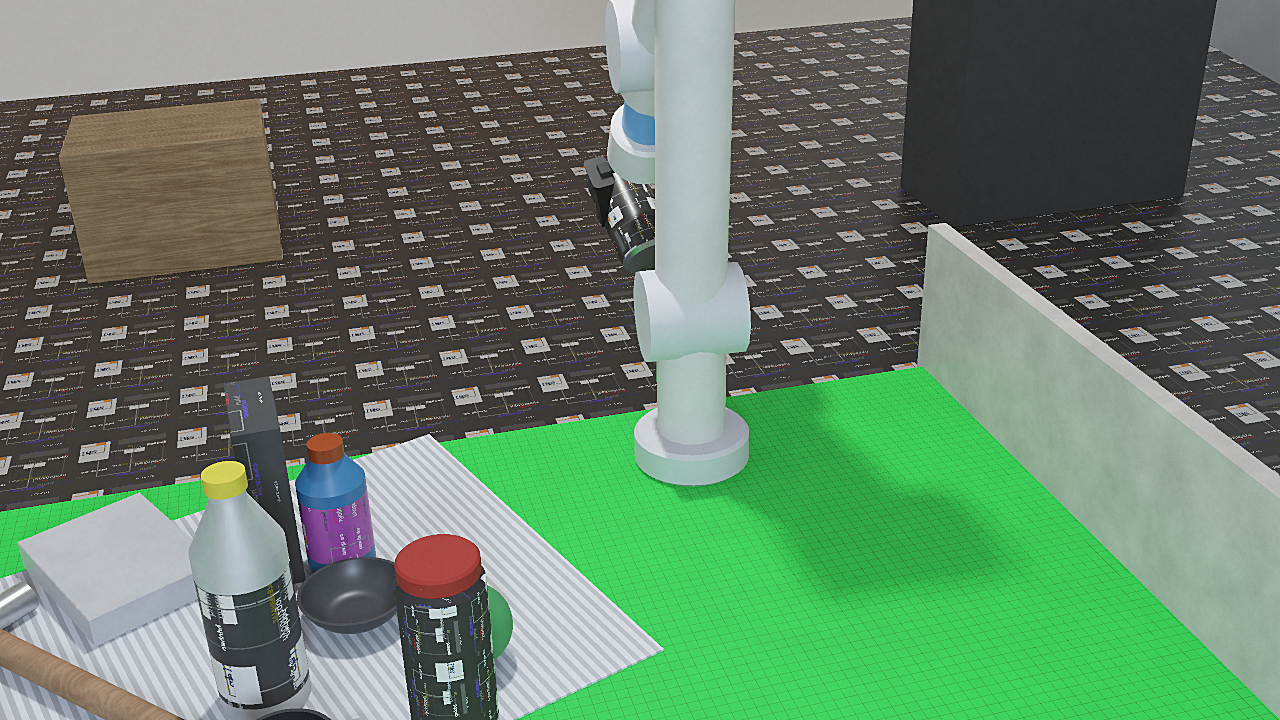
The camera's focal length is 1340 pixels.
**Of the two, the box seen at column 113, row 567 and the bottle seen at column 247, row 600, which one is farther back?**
The box.

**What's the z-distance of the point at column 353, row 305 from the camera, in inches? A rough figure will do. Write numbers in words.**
One hundred thirty-one inches.

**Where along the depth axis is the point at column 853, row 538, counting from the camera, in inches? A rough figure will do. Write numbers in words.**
Forty-seven inches.

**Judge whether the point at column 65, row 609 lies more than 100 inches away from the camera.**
No.

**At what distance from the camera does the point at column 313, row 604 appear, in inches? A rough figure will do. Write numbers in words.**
Forty-four inches.

